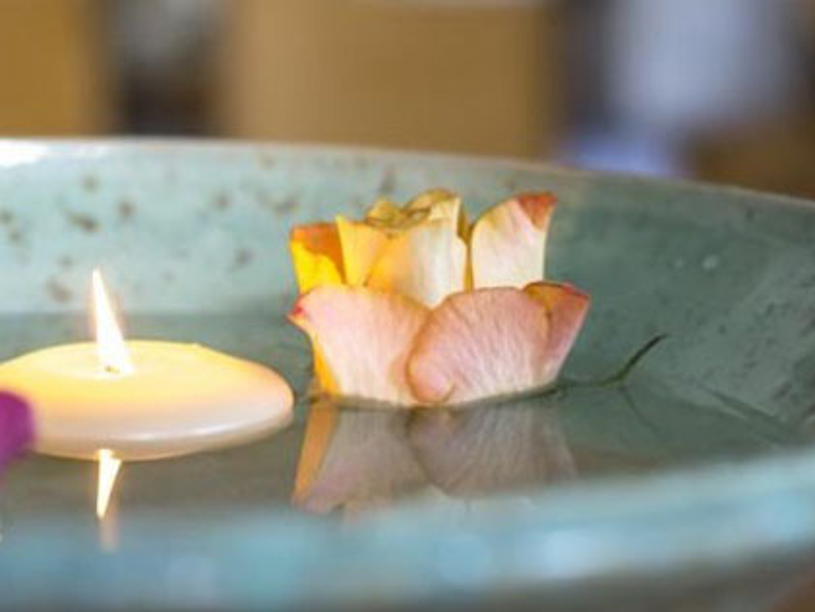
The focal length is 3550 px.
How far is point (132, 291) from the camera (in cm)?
59.6
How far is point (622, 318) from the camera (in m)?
0.555
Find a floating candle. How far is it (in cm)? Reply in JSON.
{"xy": [140, 396], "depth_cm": 51.5}
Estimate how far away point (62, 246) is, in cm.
59.8
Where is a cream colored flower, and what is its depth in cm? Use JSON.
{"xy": [436, 303], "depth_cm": 52.3}
